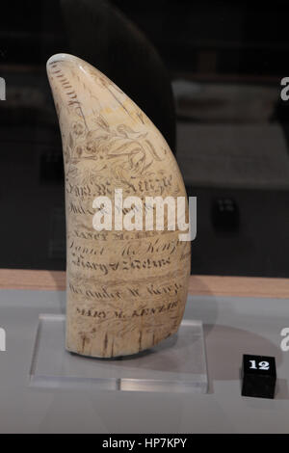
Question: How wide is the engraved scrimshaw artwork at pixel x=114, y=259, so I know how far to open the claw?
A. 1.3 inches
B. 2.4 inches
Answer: B

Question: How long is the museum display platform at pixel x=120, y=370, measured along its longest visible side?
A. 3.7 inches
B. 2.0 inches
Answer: A

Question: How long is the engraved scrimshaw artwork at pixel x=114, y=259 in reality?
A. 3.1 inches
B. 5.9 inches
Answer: B

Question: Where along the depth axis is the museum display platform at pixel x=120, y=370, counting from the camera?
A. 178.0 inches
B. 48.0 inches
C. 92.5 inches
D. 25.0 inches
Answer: D

